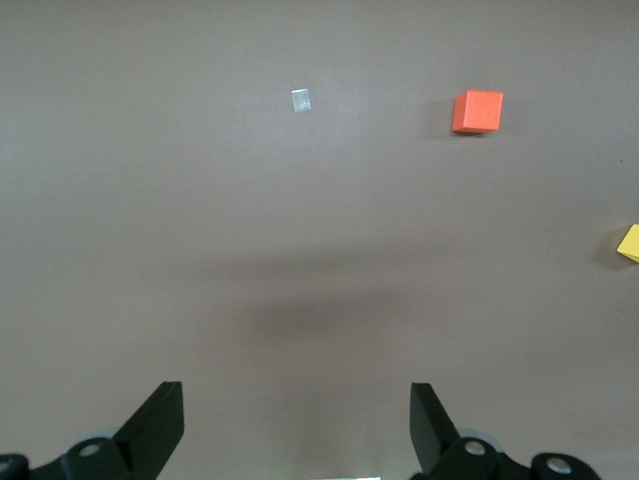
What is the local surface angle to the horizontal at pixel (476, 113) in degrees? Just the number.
1

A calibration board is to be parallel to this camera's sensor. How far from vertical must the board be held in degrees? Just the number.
79

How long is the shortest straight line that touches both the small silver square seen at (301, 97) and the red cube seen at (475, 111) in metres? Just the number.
0.202

